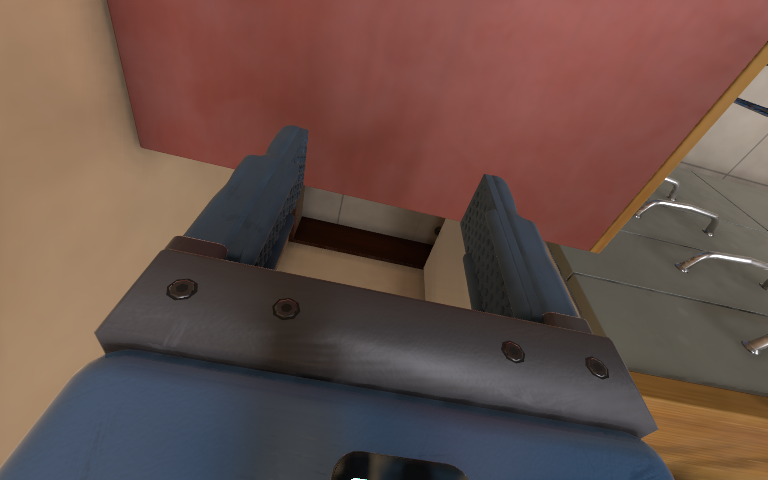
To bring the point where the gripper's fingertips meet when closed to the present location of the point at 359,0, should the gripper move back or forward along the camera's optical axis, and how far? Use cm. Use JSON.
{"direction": "forward", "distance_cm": 7.1}

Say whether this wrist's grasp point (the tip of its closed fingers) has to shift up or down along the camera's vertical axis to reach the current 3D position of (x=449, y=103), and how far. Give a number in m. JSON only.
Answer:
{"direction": "up", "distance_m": 0.077}

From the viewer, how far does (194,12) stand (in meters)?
0.231

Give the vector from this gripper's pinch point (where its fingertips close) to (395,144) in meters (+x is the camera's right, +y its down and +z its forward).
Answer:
(0.006, -0.052, 0.132)

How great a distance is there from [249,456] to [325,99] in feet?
0.850

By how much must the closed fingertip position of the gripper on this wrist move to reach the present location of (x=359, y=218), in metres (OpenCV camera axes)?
(-0.097, -0.057, 1.182)

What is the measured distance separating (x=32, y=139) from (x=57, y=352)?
157mm

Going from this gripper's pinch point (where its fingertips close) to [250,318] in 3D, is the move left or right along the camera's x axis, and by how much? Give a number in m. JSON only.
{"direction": "left", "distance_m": 0.025}

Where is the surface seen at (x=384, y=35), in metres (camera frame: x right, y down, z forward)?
(0.000, -0.138, 0.234)

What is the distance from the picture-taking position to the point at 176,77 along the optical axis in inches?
10.16

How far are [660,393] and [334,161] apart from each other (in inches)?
15.12

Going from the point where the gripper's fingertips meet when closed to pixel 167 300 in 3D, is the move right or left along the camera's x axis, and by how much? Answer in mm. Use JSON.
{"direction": "left", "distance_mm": 39}

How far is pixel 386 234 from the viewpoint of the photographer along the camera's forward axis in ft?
4.519

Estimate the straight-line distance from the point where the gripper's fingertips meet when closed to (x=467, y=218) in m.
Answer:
0.038

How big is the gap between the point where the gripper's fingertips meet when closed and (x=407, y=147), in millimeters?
144

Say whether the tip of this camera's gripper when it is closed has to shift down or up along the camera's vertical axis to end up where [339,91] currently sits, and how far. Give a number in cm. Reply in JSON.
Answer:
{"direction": "up", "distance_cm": 8.5}

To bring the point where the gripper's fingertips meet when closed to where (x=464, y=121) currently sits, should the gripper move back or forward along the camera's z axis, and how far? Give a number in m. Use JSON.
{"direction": "forward", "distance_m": 0.117}

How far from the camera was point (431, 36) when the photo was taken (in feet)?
0.764

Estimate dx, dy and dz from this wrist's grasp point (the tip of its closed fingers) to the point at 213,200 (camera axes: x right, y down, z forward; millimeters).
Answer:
(-49, 16, -59)

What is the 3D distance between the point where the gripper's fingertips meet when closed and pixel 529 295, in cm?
7.9
